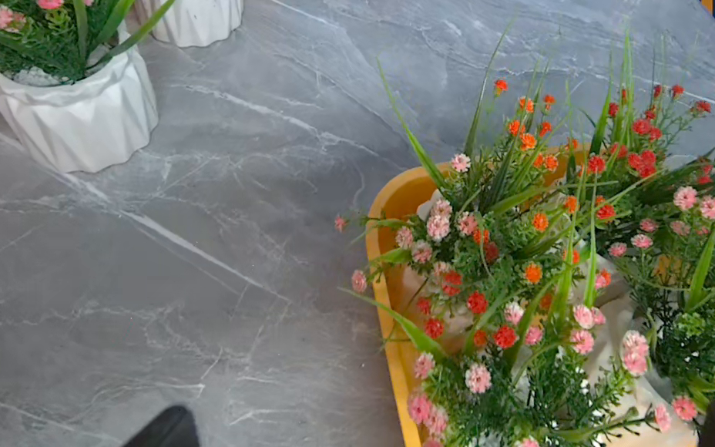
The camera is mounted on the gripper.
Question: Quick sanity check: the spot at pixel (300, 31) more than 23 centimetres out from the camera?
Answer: yes

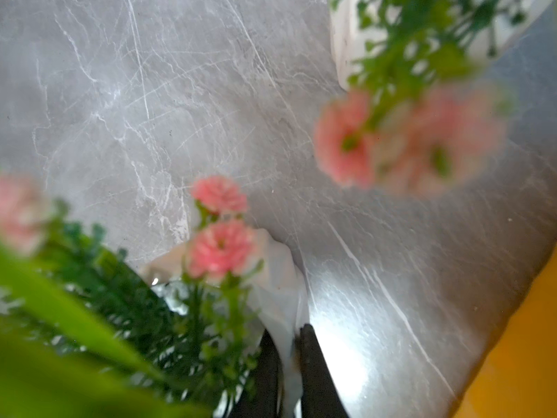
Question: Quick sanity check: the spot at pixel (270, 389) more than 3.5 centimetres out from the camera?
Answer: yes

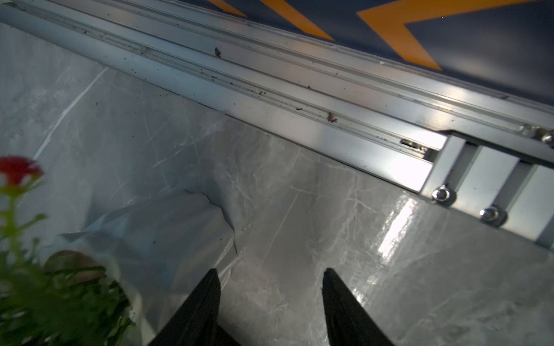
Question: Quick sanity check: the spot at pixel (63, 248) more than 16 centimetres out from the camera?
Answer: no

